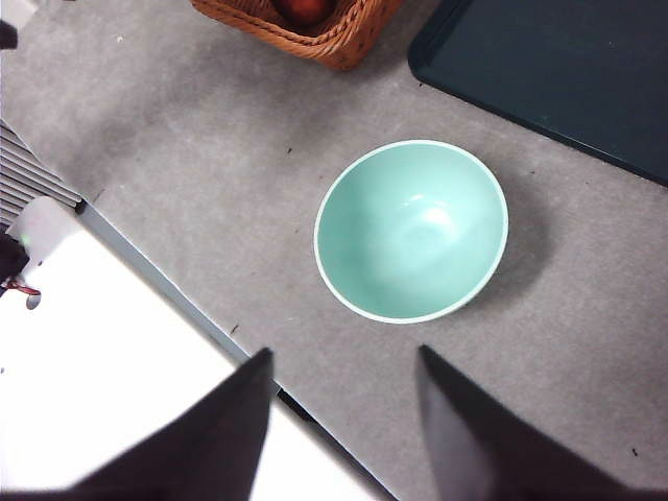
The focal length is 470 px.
Relative to the end effector, the teal bowl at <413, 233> falls on the right.
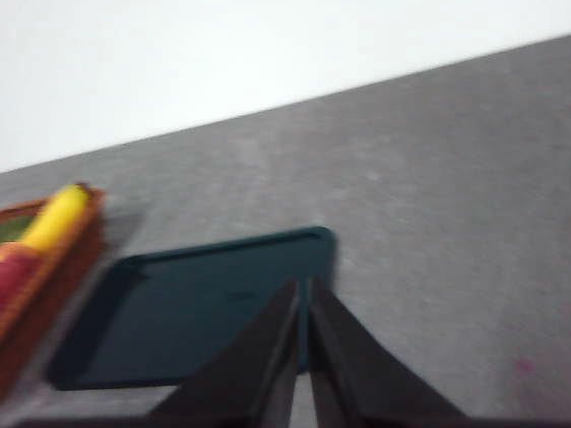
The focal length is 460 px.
Relative to the end effector, the flat dark tray at <201, 306> falls on the left.
